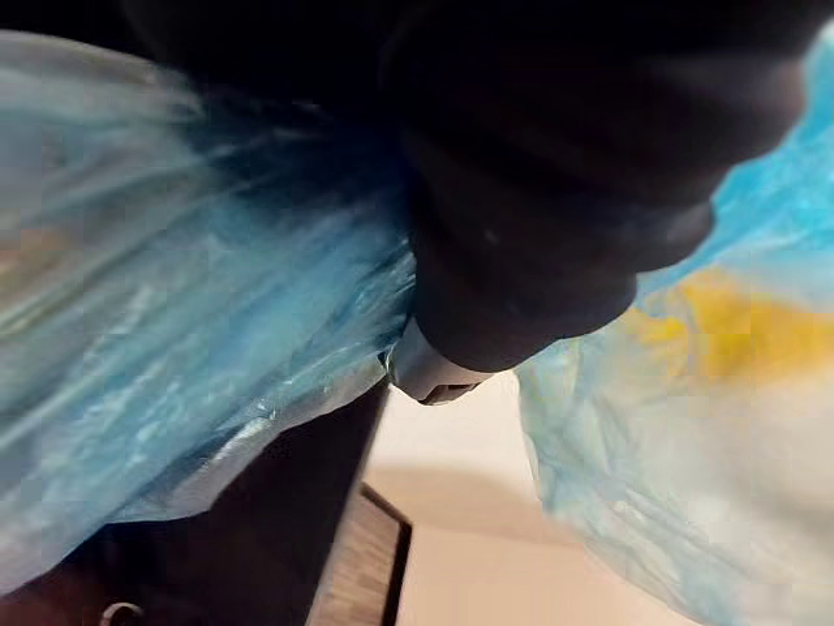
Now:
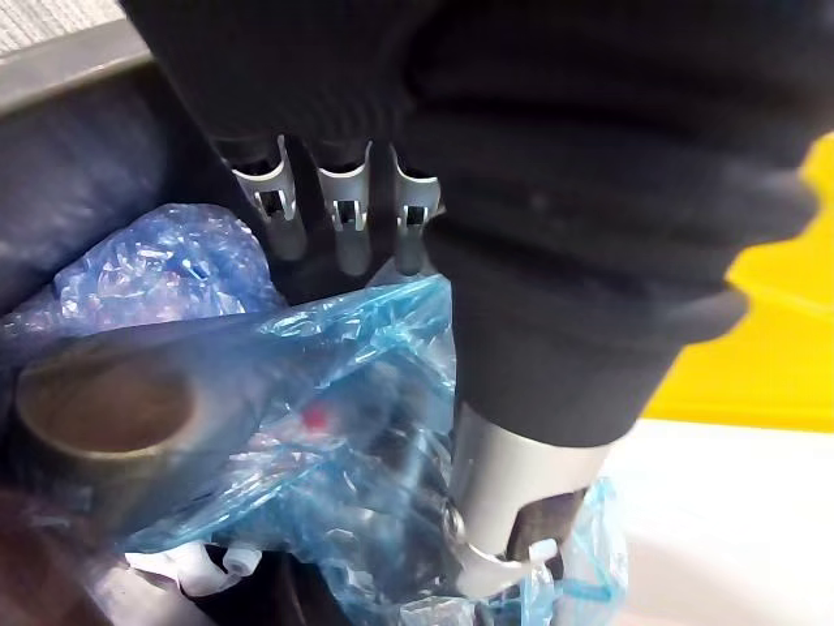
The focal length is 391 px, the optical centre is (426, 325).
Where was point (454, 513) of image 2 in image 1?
moved
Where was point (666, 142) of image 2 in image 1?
on the gripper
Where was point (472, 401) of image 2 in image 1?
on the gripper
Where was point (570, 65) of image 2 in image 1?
on the gripper
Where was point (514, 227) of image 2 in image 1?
on the gripper
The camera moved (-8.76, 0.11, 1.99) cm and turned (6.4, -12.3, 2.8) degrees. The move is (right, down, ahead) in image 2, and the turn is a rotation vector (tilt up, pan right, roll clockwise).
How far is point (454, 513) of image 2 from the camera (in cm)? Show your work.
Match in image 1: it moved, so can't triangulate
Depth ≈ 9.6 cm
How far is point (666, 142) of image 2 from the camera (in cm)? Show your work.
Match in image 1: it moves with the camera, so can't triangulate
Depth ≈ 4.5 cm
